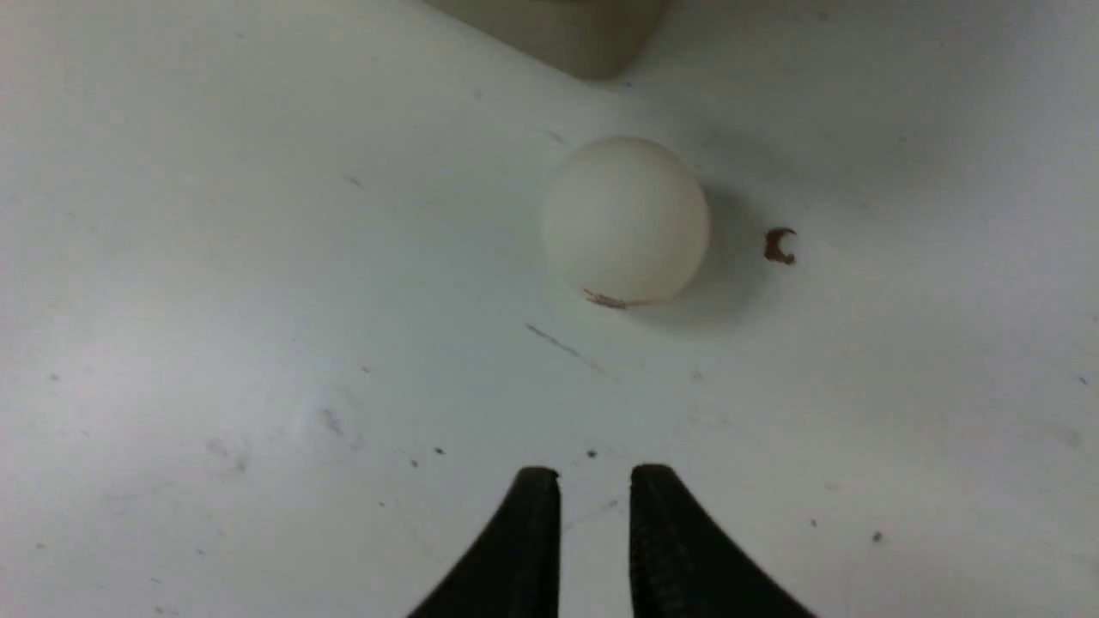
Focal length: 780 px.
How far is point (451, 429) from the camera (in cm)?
20.3
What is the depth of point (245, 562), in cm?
20.0
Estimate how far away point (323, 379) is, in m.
0.208
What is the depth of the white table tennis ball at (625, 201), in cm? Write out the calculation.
Physical size ≈ 3.9 cm
Opposite edges: (625, 137), (625, 307)
Apparent size = 307 - 137 = 170 px
Depth = focal length · physical size / apparent size = 780 · 3.9 / 170 = 17.9 cm
